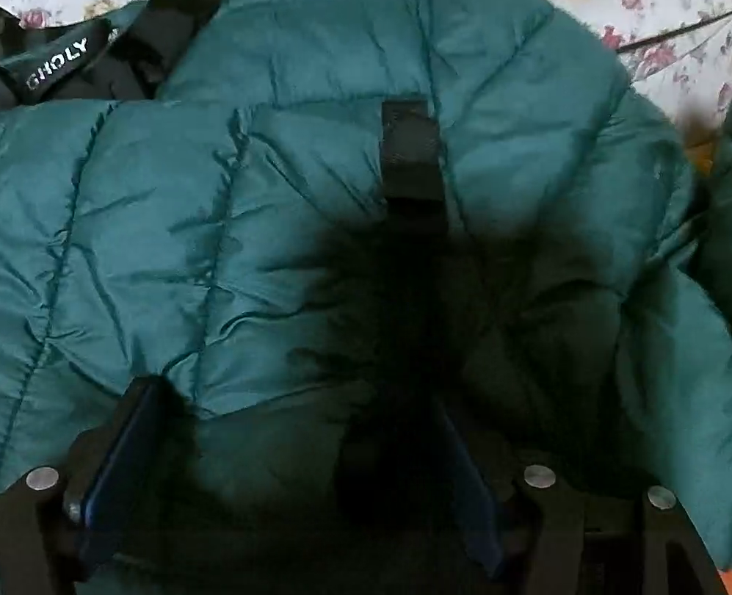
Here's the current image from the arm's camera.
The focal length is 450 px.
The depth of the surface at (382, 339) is 109mm.
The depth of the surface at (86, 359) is 101mm.
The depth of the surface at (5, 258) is 104mm.
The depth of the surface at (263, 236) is 111mm.
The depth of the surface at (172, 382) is 102mm.
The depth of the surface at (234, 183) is 114mm.
